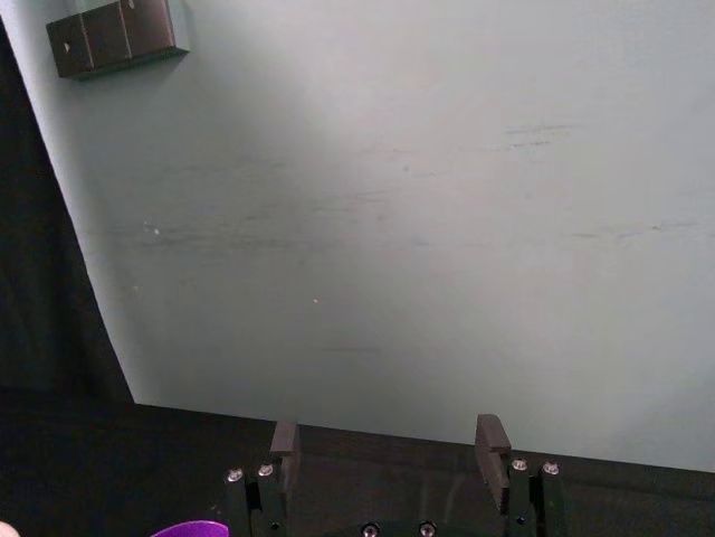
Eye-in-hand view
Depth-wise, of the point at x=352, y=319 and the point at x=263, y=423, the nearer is the point at x=263, y=423.
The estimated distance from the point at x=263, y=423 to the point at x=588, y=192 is 19.6 inches.
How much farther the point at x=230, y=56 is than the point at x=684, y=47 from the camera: 7.5 inches.
